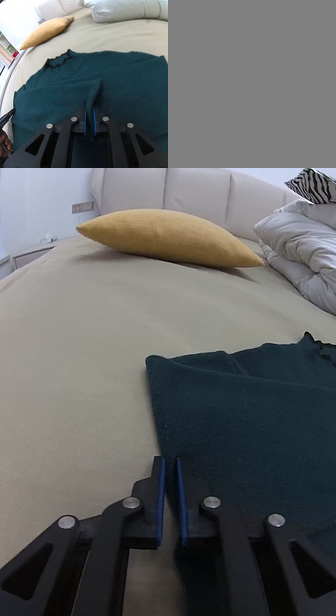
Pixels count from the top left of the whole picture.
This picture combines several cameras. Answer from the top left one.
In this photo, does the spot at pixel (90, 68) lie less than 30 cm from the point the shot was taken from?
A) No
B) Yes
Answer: B
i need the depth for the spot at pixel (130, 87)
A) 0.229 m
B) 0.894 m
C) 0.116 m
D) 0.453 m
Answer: C
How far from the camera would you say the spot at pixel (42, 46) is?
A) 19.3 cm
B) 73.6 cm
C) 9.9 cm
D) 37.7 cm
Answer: D
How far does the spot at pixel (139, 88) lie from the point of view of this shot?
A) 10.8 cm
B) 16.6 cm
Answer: A
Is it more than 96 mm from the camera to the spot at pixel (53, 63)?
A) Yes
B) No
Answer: A
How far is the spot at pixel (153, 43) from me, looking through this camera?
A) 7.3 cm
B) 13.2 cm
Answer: B
